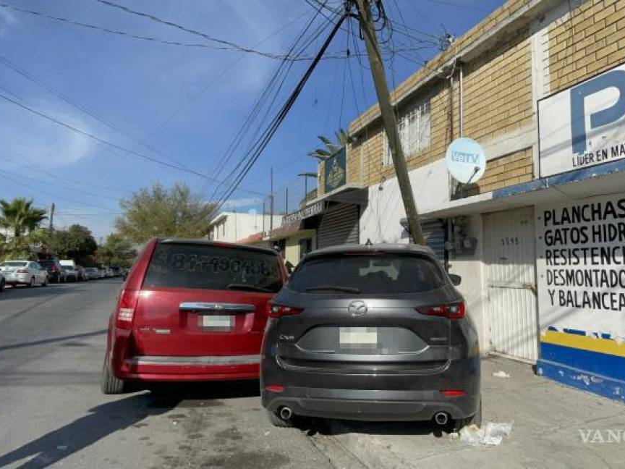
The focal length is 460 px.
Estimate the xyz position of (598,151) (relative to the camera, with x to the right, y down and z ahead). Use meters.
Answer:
(3.28, -0.95, 4.95)

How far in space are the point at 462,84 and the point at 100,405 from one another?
296 inches

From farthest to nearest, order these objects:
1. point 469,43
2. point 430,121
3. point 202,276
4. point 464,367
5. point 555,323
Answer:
1. point 430,121
2. point 469,43
3. point 555,323
4. point 202,276
5. point 464,367

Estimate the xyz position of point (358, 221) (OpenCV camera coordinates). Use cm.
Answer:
(127, -37, 1232)

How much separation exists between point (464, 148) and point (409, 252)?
3930 mm

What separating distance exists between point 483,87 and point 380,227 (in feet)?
13.8

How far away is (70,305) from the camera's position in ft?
49.6

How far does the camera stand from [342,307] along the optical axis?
3.17m

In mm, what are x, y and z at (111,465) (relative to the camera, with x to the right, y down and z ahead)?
(-1403, 1623, 3344)

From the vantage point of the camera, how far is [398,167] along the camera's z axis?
683 centimetres

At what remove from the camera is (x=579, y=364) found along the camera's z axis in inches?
202

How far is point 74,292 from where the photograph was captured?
69.3 ft

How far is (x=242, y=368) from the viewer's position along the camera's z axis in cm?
438

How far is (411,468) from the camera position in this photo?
3.07m

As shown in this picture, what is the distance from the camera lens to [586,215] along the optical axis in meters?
5.32

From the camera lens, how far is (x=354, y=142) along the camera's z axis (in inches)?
529

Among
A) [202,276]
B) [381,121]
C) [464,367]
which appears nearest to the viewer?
[464,367]

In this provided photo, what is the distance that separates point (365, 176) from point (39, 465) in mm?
10205

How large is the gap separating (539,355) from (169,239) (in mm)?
4872

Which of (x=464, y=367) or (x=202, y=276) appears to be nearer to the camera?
(x=464, y=367)

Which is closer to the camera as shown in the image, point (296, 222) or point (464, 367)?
point (464, 367)

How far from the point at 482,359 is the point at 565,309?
1765 millimetres

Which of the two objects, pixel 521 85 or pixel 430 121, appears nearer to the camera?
pixel 521 85
